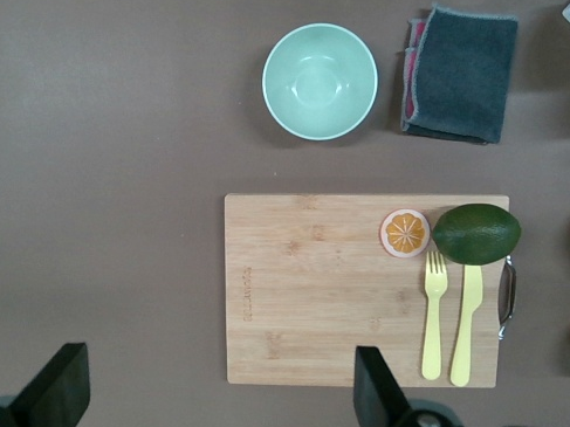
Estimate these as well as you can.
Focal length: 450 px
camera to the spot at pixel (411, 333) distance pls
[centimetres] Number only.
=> 56.6
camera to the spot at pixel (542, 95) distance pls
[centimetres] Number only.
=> 53.3
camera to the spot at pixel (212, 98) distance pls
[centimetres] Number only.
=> 52.9
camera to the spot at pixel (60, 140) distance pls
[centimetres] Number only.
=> 53.5
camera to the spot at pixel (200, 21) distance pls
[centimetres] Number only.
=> 51.4
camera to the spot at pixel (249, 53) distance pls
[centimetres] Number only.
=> 52.1
